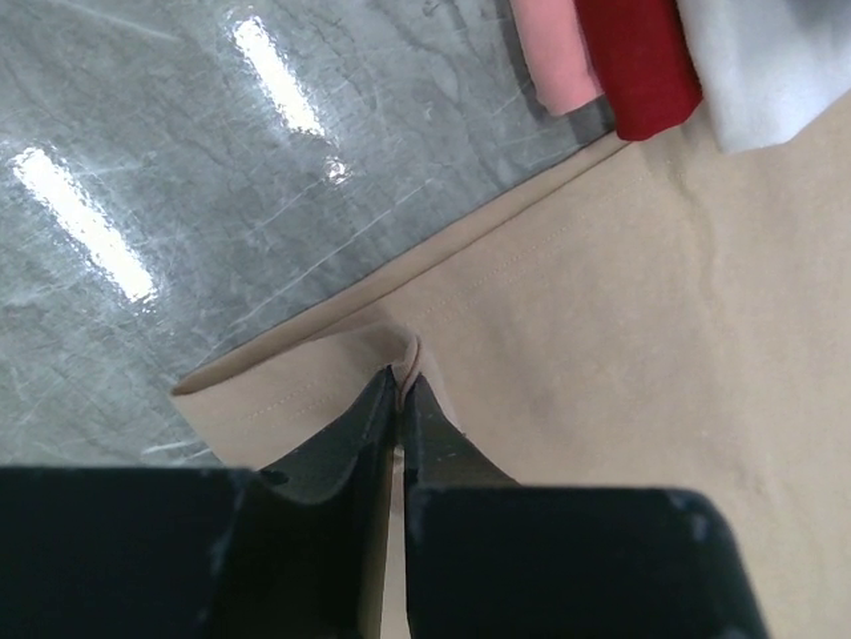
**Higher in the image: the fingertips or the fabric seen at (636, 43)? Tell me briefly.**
In the image, the fabric seen at (636, 43) appears higher than the fingertips.

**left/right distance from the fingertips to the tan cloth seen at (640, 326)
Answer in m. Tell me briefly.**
0.102 metres right to line up with the tan cloth.

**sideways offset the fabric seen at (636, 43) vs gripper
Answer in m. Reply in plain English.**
0.070 metres right to line up with the fabric seen at (636, 43).

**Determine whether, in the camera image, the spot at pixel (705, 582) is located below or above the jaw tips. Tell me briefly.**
The spot at pixel (705, 582) appears below the jaw tips in the camera image.

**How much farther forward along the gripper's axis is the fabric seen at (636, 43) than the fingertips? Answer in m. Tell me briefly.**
0.087 metres.

